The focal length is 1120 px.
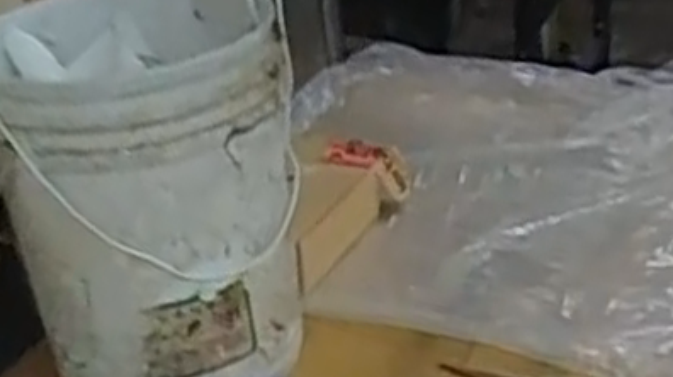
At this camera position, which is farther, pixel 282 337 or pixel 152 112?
pixel 282 337

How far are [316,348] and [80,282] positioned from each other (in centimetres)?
25.8

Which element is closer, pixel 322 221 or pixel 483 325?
pixel 483 325

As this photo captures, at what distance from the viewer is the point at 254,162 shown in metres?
1.014

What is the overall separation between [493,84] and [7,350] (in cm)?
82.3

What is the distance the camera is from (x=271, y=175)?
1.052m

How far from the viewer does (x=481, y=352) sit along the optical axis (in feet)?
3.724

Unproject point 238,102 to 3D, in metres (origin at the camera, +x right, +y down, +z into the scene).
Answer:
(-0.084, -0.074, 0.974)

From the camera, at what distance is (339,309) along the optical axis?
1.304m

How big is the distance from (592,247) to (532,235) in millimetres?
73

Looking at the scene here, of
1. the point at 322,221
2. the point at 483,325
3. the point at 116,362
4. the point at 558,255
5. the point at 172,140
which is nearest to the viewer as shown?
the point at 172,140

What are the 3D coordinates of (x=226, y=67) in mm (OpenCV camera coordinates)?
(-92, -102, 946)

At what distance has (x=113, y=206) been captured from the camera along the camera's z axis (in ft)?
3.195

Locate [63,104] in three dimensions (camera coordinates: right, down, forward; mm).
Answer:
(-240, -74, 999)

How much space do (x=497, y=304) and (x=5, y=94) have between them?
22.61 inches

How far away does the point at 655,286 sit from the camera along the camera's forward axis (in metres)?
1.220

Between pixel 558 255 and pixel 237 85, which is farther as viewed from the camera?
pixel 558 255

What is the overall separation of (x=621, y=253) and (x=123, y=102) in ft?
2.081

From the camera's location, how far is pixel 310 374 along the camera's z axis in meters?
1.146

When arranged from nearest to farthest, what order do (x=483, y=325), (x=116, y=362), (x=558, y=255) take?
(x=116, y=362) → (x=483, y=325) → (x=558, y=255)

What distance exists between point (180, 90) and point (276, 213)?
6.98 inches

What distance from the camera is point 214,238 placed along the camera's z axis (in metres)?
1.020

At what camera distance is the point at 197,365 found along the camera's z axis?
3.534 feet
